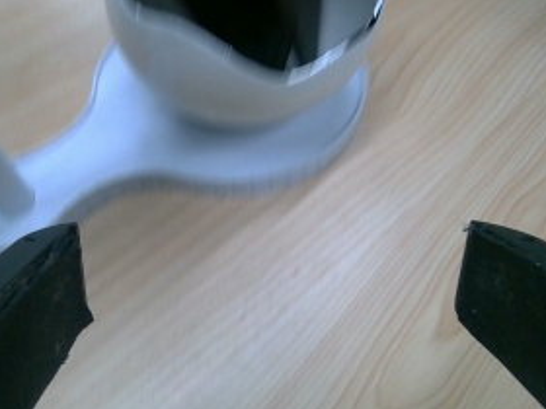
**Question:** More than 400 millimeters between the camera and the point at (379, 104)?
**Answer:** no

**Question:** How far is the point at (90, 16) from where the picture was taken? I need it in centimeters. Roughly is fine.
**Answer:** around 31 centimeters

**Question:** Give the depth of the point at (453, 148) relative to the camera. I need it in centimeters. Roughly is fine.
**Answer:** around 26 centimeters

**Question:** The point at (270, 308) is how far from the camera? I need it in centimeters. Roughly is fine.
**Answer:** around 20 centimeters

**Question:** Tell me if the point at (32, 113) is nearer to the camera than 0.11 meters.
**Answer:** no

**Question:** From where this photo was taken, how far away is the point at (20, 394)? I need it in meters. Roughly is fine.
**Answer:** around 0.06 meters

